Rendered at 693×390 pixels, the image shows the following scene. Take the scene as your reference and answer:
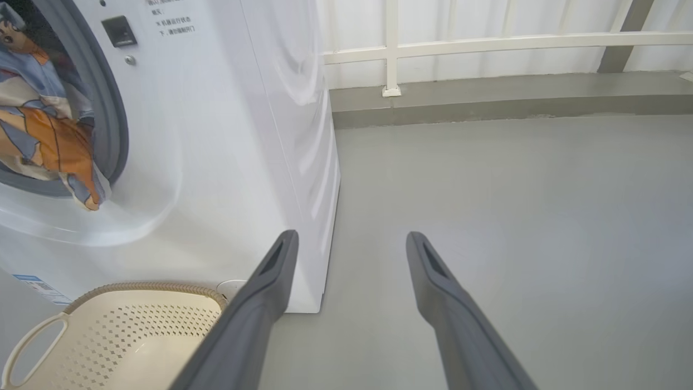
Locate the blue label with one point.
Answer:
[40, 288]

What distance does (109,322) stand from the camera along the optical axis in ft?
1.45

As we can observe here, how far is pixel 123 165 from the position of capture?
31.0 centimetres

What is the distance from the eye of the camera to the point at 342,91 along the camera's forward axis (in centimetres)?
111.7

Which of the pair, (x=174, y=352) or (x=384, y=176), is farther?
(x=384, y=176)

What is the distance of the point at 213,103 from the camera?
23.1cm

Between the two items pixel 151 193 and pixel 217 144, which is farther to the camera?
pixel 151 193

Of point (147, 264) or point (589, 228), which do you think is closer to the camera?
point (147, 264)

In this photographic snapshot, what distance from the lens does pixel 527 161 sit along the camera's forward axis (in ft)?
2.48

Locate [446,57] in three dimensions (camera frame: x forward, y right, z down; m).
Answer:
(1.016, 0.379, -0.521)

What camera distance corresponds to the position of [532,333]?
0.43 meters

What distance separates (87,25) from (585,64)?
142.2 cm

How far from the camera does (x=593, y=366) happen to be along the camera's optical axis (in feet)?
1.25

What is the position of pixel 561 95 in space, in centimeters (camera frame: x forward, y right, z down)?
(88.8, 71.8, -33.2)

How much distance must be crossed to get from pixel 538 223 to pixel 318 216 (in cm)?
47.8

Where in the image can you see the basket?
(154, 287)

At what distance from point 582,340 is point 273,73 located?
58.1 centimetres

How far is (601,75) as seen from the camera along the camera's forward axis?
3.227 ft

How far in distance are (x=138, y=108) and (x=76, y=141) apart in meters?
0.10
